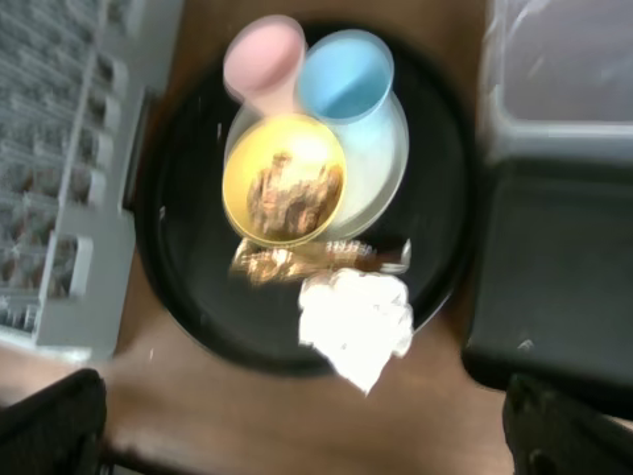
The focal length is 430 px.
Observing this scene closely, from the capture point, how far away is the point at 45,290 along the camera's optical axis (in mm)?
394

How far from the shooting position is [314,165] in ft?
1.373

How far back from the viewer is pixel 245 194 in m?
0.426

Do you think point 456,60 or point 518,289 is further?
point 456,60

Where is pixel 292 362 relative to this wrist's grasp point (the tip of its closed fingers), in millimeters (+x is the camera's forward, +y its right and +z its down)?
(323, -21, 87)

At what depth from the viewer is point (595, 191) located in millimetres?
364

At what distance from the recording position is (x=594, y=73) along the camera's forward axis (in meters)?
0.372

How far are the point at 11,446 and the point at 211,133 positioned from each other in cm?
44.7

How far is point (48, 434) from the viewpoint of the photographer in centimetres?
7.3

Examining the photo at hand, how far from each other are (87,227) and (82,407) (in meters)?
0.394

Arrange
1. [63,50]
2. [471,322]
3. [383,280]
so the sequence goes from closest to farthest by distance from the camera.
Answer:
[383,280]
[471,322]
[63,50]

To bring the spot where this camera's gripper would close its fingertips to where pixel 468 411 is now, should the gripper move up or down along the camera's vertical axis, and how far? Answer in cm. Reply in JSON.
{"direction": "down", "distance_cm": 11.4}

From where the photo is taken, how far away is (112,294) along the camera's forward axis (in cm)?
46.6

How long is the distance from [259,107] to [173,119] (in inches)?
6.16

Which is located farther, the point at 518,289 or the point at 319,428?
the point at 319,428

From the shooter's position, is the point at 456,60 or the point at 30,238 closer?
the point at 456,60

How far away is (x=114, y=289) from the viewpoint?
0.467 metres

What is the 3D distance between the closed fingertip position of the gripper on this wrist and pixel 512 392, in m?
0.046

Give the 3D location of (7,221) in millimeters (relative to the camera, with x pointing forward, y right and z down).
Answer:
(532, -397, -21)

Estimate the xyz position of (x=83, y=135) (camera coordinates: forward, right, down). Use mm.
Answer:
(422, -235, -103)

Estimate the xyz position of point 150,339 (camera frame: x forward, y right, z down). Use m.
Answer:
(0.469, -0.184, 0.113)

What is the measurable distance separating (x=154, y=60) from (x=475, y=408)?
0.493 meters

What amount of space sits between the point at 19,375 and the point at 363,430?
43.2 centimetres

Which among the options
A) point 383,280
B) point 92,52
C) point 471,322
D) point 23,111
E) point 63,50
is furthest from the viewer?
point 23,111

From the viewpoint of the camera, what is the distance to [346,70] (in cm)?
36.3

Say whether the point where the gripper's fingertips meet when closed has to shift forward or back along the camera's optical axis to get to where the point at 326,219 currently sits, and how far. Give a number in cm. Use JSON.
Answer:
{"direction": "forward", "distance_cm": 29.6}

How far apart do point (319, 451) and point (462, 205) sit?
26.4 cm
